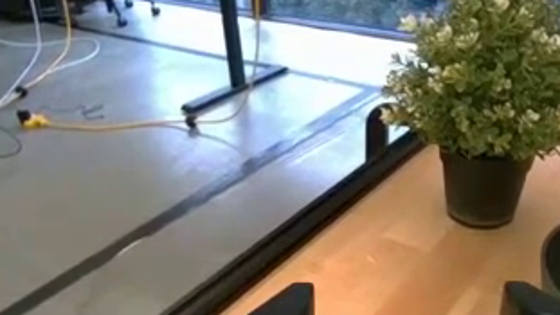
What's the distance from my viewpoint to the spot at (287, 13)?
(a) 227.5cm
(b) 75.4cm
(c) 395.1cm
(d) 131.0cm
c
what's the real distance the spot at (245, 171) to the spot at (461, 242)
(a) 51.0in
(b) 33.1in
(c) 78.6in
c
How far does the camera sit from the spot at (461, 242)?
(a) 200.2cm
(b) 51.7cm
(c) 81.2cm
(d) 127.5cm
b
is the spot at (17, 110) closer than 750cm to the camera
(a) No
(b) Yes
b
